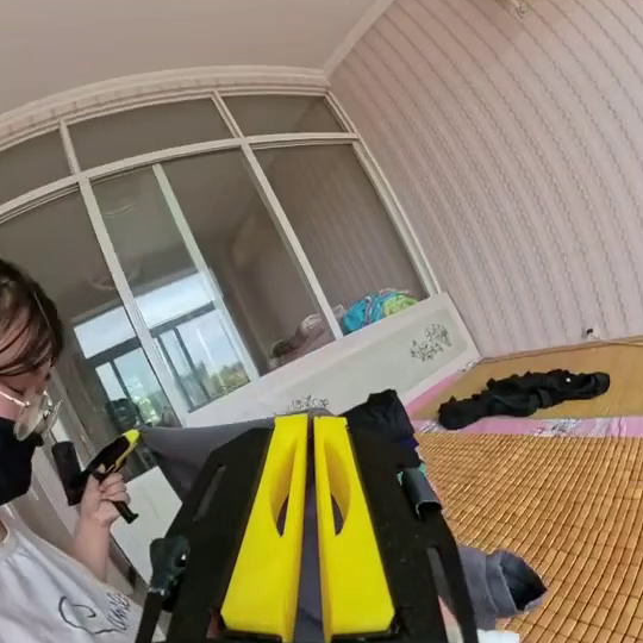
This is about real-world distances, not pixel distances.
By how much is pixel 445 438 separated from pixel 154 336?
138.4 centimetres

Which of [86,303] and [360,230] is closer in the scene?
[86,303]

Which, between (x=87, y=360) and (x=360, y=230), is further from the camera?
(x=360, y=230)

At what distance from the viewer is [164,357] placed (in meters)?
1.427

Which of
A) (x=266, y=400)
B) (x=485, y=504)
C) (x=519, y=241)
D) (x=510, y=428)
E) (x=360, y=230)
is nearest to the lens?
(x=485, y=504)

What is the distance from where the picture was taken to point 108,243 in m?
1.363

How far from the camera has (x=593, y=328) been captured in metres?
1.592

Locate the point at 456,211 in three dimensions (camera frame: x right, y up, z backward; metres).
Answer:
(0.865, 0.750, -2.086)

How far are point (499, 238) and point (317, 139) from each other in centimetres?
131.5

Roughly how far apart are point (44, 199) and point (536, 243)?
2.631 metres

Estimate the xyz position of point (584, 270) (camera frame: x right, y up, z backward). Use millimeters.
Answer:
(1446, 377, -1567)

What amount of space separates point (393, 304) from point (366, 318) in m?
0.209

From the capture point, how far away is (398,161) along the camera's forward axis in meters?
2.272

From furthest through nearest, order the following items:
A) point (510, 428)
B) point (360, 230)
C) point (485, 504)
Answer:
1. point (360, 230)
2. point (510, 428)
3. point (485, 504)

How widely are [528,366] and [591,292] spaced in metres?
0.577

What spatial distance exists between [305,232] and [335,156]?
69.2 cm

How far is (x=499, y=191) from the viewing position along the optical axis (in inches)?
71.87

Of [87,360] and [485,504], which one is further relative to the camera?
[87,360]

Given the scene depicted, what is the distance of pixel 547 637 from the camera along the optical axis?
12.77 inches

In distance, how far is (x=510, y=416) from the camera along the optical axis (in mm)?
1247

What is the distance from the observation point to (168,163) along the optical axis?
166.2cm

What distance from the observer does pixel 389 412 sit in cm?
101.1

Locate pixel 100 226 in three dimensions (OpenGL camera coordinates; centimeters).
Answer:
(-100.9, 50.5, -137.1)
